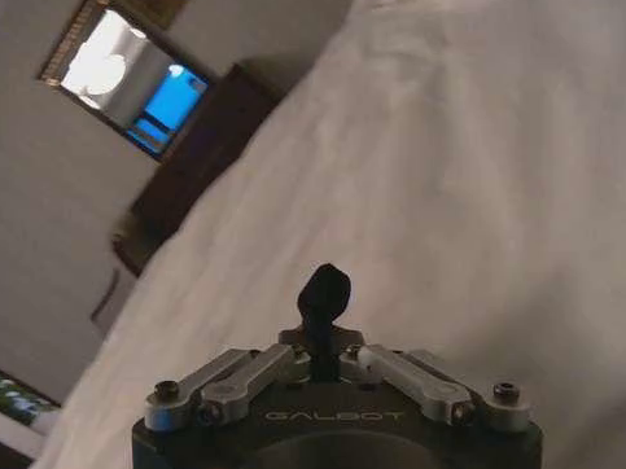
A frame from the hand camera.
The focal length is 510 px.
1. Please tell me whether the spot at pixel (8, 102) or the spot at pixel (43, 368) is farther from the camera.
The spot at pixel (43, 368) is more distant.
2. Which one is closer to the lens, the spot at pixel (407, 64) or the spot at pixel (436, 71), in this image?
Closer: the spot at pixel (436, 71)
3. How far would I have to move to get from the spot at pixel (8, 102) to the spot at pixel (43, 368) in a straight line?
I get 210 centimetres.
4. How far from the camera would you say the spot at pixel (240, 122) is?
I'd estimate 300 centimetres.
